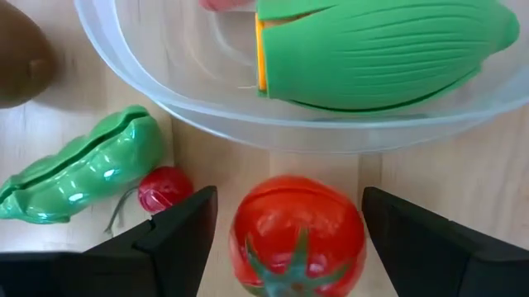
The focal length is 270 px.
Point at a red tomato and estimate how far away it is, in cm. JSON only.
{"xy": [297, 235], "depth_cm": 8.9}
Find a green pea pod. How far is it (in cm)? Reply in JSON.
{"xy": [83, 172], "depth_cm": 11.7}
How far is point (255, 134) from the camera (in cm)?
13.4
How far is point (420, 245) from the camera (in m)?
0.072
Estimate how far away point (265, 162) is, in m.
0.136
